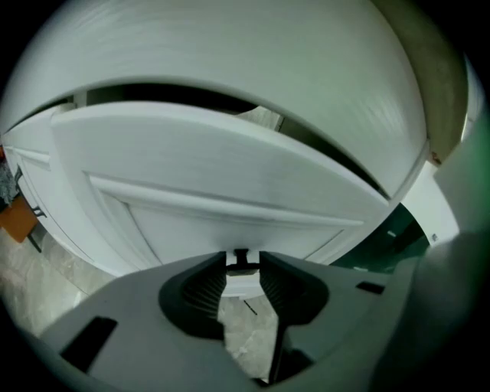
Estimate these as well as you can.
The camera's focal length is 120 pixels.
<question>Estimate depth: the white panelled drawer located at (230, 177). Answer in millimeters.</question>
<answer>61 mm</answer>
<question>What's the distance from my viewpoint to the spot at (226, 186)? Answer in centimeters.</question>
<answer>6.4 cm</answer>
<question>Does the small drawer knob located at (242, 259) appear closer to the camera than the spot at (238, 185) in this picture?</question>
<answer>no</answer>
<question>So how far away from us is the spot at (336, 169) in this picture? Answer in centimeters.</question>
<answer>6.6 cm</answer>
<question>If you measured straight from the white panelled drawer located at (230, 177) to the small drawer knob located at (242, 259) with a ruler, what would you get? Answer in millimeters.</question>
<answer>84 mm</answer>
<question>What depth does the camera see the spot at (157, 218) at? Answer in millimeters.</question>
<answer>77 mm</answer>
